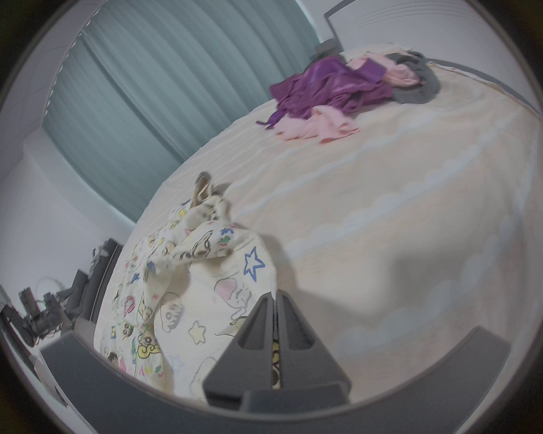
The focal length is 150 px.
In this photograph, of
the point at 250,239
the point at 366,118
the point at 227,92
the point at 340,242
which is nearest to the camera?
the point at 340,242

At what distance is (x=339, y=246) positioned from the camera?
9.9cm

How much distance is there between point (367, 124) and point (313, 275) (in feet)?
0.712

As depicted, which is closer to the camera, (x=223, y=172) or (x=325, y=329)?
(x=325, y=329)

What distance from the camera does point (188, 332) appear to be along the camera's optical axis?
11.0cm

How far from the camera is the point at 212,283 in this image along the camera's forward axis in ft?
0.410

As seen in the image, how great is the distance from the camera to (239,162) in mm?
308

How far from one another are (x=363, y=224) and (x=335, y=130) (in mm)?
148

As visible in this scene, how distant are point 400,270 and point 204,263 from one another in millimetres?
162

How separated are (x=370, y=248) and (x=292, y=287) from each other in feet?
0.202

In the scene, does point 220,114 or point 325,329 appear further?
point 220,114

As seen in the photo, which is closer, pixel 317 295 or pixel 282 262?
pixel 317 295

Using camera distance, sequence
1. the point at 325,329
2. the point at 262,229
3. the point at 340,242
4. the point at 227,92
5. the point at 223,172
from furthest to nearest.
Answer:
the point at 227,92, the point at 223,172, the point at 262,229, the point at 340,242, the point at 325,329

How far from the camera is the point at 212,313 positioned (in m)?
0.112

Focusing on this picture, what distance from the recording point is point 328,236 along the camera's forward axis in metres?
0.108

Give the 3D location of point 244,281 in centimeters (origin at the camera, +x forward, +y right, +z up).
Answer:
(11.1, -2.1, -5.2)

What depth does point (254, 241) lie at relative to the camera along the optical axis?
123mm

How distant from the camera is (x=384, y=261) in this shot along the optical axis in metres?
0.077

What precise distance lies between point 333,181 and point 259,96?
4.630 feet

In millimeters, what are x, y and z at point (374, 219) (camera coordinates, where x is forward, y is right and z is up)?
(96, 78, -2)

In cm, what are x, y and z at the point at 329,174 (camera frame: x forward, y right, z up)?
(14.8, 6.3, 4.6)

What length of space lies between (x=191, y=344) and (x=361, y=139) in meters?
0.294

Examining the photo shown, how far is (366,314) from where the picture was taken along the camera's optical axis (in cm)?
6.6
